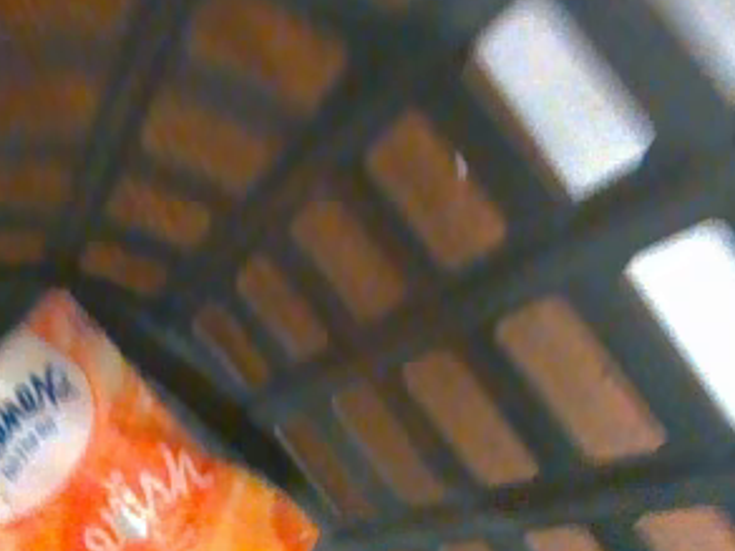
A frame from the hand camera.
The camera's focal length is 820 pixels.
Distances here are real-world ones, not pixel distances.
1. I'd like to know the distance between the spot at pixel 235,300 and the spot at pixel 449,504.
It's about 55 mm.
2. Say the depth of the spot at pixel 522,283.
113 mm.
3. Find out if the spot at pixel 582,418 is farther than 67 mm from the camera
yes
